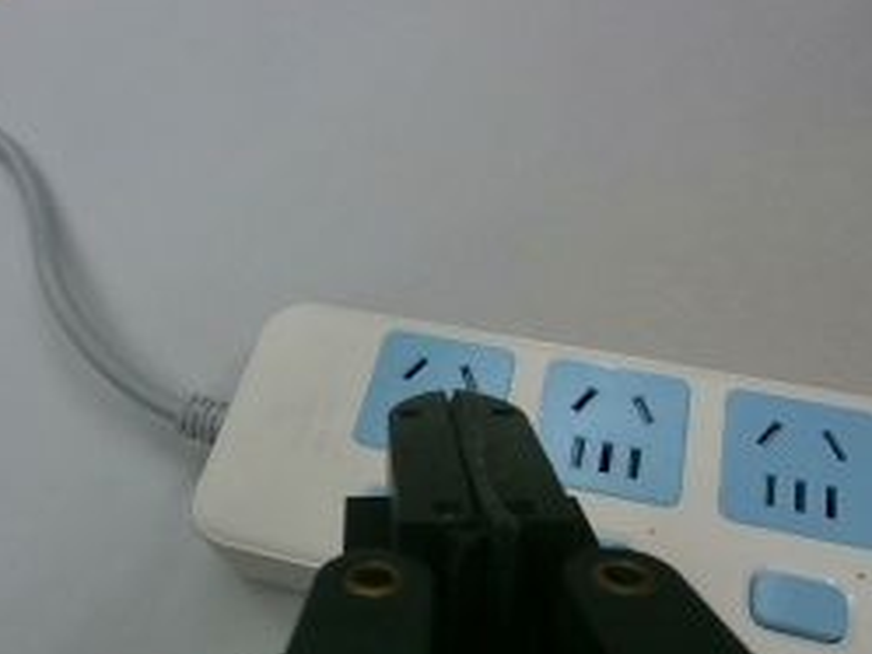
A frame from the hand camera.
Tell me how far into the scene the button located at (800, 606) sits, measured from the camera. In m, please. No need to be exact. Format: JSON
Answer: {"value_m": 0.15}
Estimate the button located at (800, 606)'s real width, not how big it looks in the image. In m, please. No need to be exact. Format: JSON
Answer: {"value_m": 0.01}
